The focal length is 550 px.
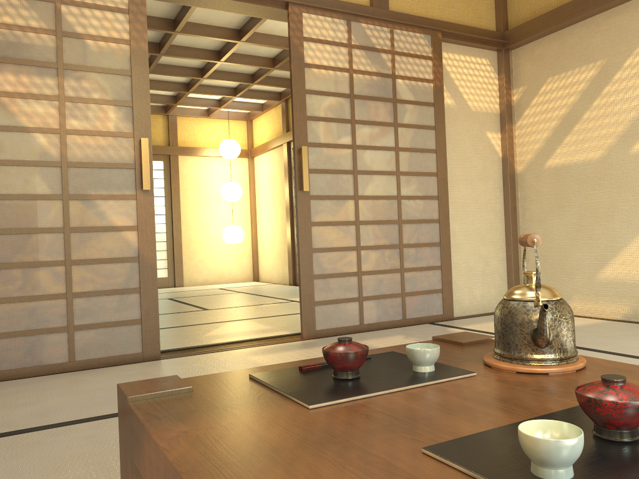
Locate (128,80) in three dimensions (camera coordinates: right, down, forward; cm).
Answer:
(-111, -92, 321)

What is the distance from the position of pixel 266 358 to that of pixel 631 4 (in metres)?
3.44

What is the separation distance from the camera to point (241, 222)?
9882mm

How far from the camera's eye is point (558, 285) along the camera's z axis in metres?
4.43

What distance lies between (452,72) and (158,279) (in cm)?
629

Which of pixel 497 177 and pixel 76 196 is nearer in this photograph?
pixel 76 196

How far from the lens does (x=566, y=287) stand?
4358 millimetres

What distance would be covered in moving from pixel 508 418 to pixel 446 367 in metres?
0.34

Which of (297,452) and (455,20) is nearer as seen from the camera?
(297,452)

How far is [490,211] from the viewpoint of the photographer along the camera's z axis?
15.4ft

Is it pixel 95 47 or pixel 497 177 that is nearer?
pixel 95 47

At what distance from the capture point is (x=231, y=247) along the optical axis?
977cm

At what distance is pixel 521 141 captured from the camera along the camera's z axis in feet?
15.4

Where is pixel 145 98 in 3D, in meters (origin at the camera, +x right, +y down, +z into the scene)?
(-1.02, -0.82, 3.24)

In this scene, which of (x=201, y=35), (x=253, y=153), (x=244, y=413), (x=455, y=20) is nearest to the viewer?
(x=244, y=413)

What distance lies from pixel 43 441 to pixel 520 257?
3937 millimetres

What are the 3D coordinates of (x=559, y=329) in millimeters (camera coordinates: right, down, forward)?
(513, 191, 1183)

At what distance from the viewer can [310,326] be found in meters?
3.72

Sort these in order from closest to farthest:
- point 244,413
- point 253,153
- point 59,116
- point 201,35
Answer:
point 244,413 < point 59,116 < point 201,35 < point 253,153

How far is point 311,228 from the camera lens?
3.76m

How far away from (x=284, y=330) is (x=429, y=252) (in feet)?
4.10

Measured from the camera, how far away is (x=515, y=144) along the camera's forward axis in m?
4.75

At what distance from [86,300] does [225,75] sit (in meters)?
5.15
